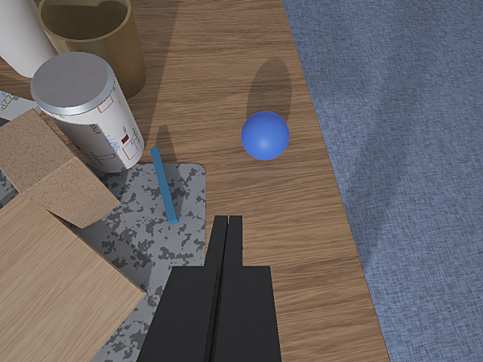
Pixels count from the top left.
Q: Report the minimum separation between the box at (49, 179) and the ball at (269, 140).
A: Approximately 15 centimetres
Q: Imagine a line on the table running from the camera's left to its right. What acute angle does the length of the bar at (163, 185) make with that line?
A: Approximately 71 degrees
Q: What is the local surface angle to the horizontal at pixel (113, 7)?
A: Approximately 89 degrees
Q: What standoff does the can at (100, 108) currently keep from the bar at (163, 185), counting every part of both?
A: Approximately 1 centimetre
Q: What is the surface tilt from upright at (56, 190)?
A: Approximately 0 degrees
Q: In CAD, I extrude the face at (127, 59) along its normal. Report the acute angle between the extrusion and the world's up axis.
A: Approximately 88 degrees
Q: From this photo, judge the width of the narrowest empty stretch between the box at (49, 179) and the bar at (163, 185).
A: Approximately 5 centimetres
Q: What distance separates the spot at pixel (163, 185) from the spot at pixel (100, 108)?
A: Approximately 11 centimetres
